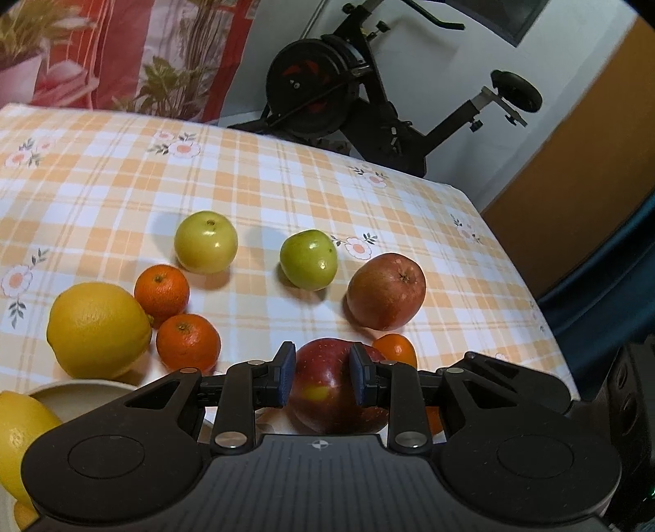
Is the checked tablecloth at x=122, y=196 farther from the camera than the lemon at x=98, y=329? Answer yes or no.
yes
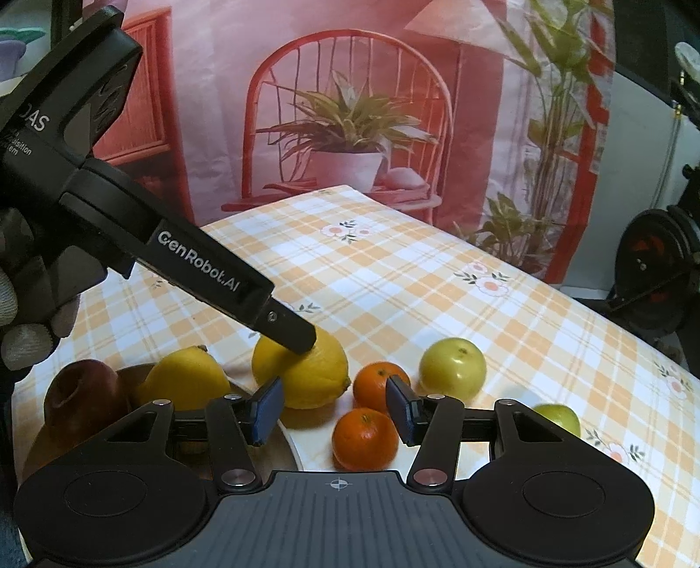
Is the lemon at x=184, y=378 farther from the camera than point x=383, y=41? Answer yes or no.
no
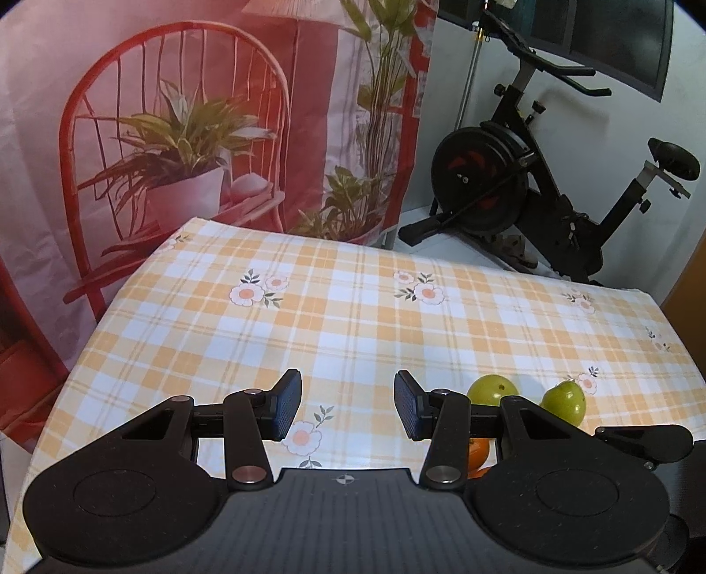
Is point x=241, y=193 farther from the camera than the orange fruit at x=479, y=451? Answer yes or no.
yes
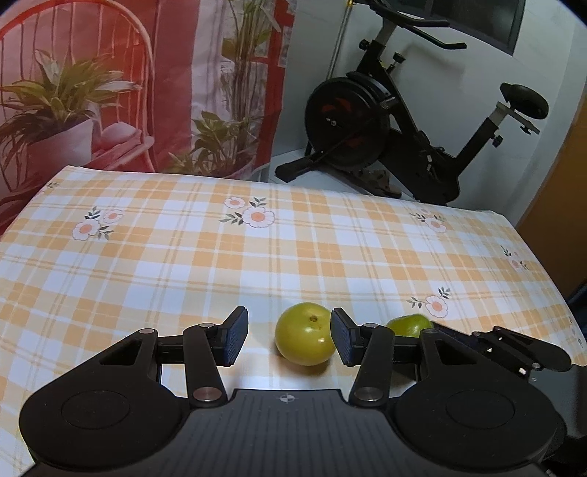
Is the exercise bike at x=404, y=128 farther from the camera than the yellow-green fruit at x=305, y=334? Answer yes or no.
yes
